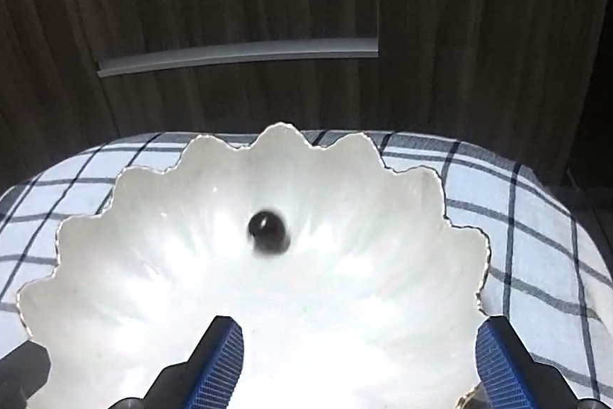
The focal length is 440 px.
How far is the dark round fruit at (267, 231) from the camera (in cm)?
32.5
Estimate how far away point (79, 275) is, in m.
0.252
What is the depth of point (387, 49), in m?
0.741
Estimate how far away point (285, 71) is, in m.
0.770
